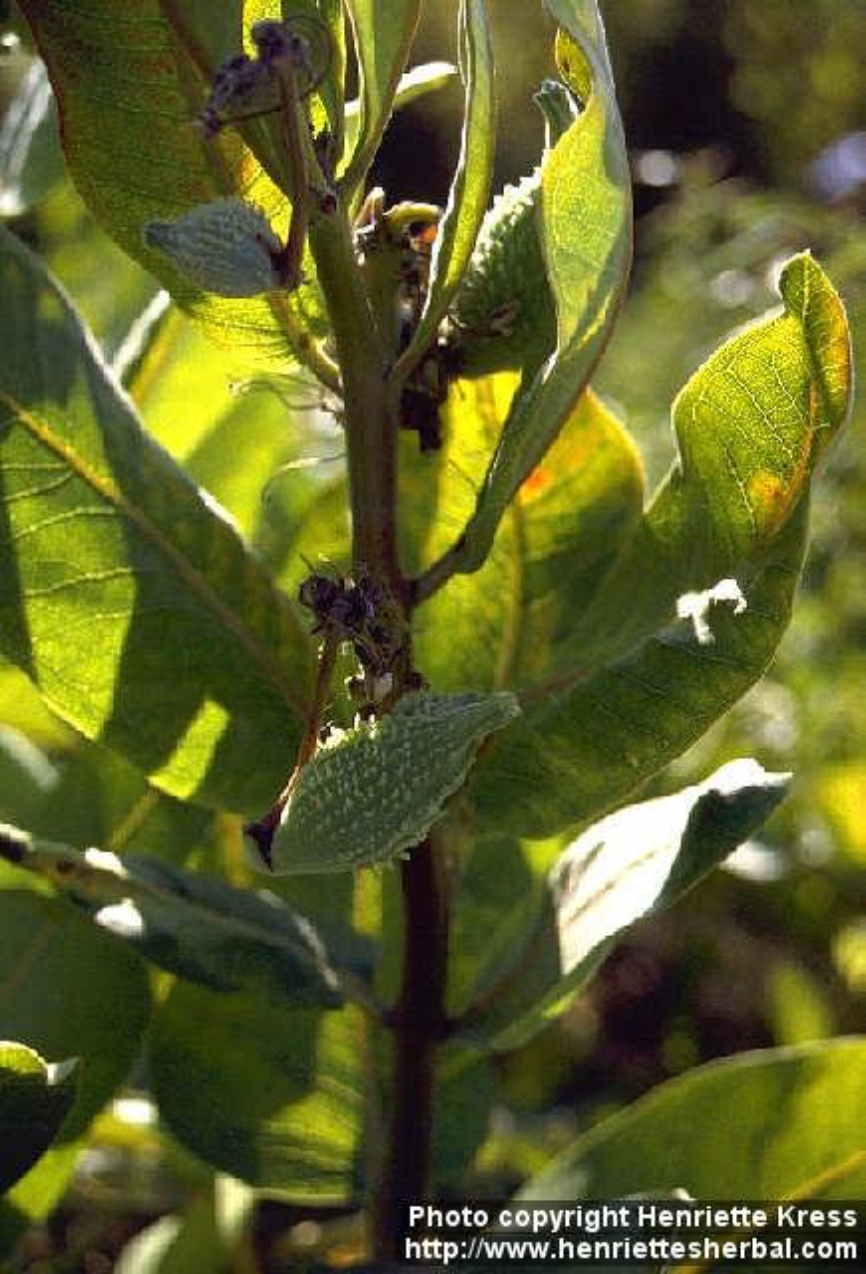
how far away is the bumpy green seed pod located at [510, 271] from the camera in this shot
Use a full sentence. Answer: In this image, the depth of the bumpy green seed pod located at [510, 271] is roughly 771 mm.
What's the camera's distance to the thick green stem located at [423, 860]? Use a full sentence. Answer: The range from the camera to the thick green stem located at [423, 860] is 790 mm.
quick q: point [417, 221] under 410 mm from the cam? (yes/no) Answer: no
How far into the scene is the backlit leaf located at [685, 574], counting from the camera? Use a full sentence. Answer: The depth at the backlit leaf located at [685, 574] is 793 mm.
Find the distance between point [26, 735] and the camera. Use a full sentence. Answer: In this image, the depth of point [26, 735] is roughly 967 mm.
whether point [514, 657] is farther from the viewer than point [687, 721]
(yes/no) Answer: yes
